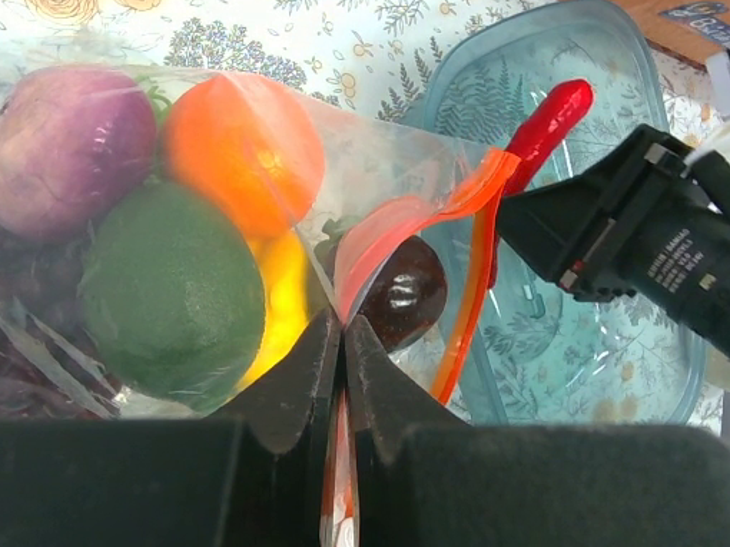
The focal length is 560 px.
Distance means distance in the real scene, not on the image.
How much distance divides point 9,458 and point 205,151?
209 mm

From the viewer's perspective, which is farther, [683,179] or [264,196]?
[683,179]

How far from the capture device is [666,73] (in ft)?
1.906

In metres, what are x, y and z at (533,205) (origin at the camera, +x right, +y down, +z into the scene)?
(0.105, -0.043, 0.353)

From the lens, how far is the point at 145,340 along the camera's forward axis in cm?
19.5

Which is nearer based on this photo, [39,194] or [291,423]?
[291,423]

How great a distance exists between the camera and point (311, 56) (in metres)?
0.365

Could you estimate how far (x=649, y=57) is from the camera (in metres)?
0.431

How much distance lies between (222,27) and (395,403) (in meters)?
0.312

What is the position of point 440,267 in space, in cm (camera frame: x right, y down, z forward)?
(3.6, -0.3, 27.4)

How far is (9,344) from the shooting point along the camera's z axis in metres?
0.231

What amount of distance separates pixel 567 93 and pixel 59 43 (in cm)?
31.4

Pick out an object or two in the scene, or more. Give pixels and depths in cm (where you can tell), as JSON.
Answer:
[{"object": "clear zip-top bag", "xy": [43, 268]}, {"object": "purple onion", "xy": [63, 146], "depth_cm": 22.2}, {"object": "dark plum", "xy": [401, 288], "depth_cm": 25.6}, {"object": "red-orange zipper", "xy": [474, 288]}]

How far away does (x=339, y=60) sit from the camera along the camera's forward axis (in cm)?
37.7

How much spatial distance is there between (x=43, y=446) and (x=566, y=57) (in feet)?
1.507

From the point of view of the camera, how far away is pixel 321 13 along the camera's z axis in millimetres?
367

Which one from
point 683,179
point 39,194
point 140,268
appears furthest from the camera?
point 683,179

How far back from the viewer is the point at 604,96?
1.495ft
